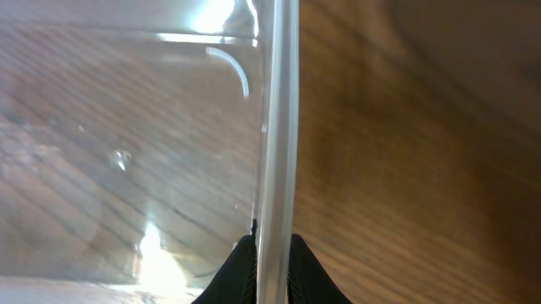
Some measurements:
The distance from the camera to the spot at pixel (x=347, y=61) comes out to 18 centimetres.
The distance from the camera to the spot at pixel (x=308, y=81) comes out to 18 centimetres.
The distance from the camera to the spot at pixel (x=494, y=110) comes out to 18 centimetres.
